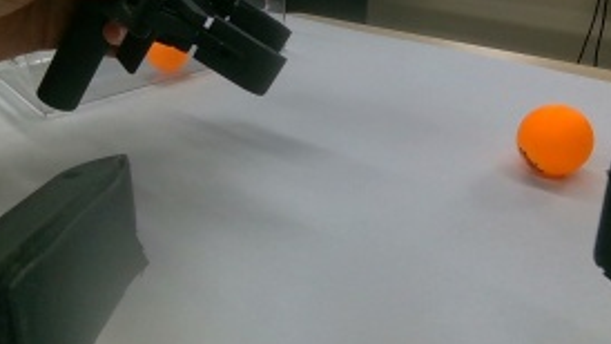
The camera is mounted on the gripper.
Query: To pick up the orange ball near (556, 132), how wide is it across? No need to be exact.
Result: 0.04 meters
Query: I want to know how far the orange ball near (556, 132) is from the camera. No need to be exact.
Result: 0.26 meters
